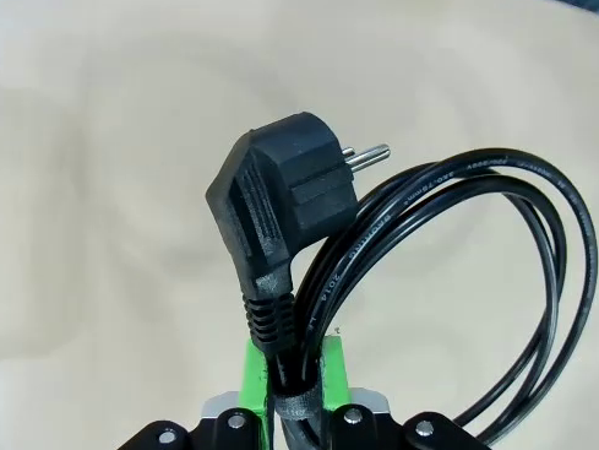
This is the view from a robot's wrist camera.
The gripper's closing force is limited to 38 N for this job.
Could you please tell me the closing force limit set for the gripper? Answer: 38 N
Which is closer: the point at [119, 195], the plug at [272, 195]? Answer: The plug at [272, 195]
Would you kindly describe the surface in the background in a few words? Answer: A plain, pale beige surface
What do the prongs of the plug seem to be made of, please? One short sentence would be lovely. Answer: The prongs seem to be made of shiny metal.
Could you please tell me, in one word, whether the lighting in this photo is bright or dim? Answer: Bright
